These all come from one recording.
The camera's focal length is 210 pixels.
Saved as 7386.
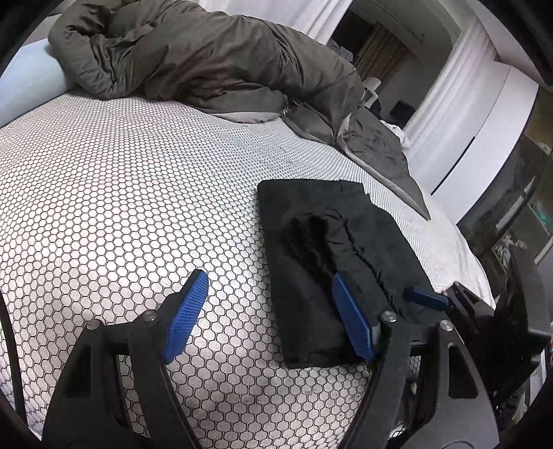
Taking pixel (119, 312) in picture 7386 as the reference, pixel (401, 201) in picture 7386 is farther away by 541 millimeters.
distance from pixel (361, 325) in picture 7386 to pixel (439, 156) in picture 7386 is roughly 2620 millimeters
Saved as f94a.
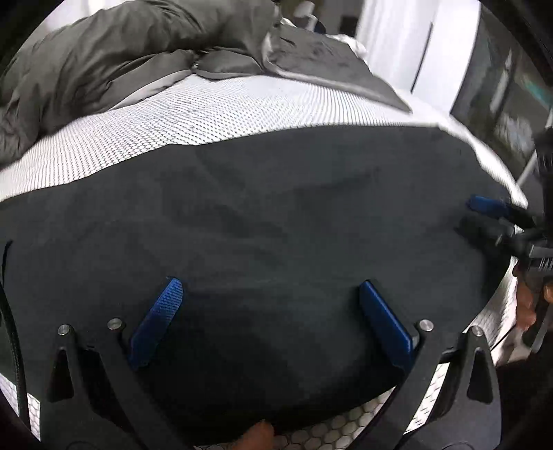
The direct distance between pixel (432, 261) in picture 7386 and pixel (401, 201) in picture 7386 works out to 278 millimeters.
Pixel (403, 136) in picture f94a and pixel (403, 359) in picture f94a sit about 356 millimeters from each other.
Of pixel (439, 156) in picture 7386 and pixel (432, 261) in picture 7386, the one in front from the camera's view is pixel (432, 261) in picture 7386.
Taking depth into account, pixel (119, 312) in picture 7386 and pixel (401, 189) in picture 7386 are 822 millimeters apart.
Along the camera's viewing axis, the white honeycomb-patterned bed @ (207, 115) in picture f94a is 318 millimeters out.
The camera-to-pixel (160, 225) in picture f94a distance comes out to 151 millimeters.
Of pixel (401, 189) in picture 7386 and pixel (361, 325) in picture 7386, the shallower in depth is pixel (361, 325) in picture 7386.
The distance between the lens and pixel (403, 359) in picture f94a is 59 millimeters.
